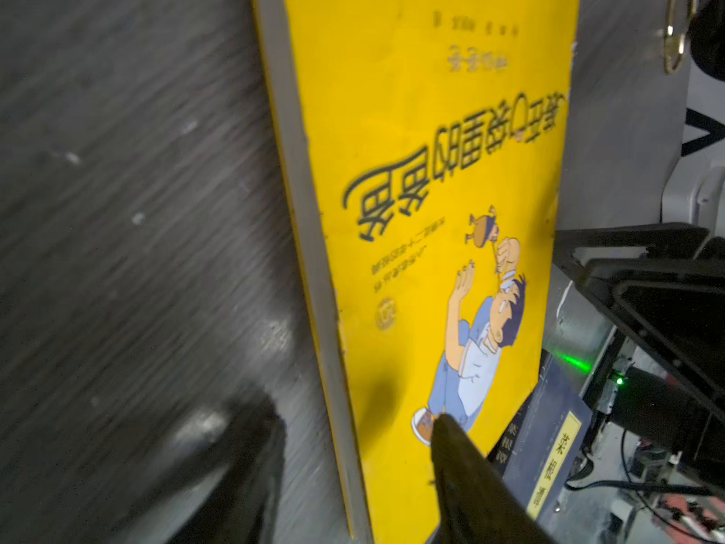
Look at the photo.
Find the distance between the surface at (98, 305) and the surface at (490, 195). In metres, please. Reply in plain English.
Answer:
Measured in 3D, the distance from the surface at (98, 305) to the surface at (490, 195) is 0.123 metres.
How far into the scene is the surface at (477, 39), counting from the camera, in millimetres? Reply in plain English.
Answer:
The distance from the camera to the surface at (477, 39) is 92 millimetres.
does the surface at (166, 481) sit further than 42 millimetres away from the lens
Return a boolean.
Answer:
True
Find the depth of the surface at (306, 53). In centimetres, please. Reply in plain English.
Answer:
The range from the camera to the surface at (306, 53) is 6.0 centimetres.
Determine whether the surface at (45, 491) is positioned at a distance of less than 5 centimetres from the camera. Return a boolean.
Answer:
False
